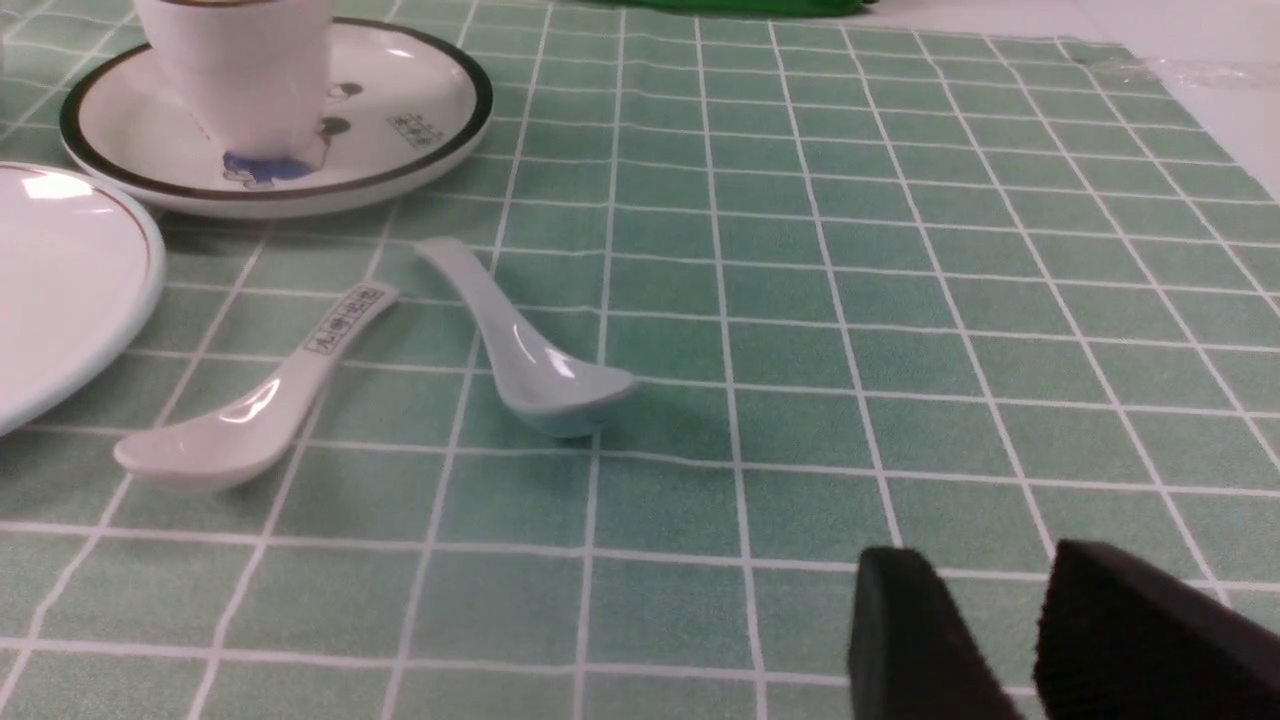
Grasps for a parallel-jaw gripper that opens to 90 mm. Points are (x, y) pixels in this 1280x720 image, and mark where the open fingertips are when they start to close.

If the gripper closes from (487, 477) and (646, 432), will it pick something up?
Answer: No

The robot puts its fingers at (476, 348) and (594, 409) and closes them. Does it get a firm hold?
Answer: No

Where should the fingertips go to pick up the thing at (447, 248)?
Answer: [[442, 370], [585, 337]]

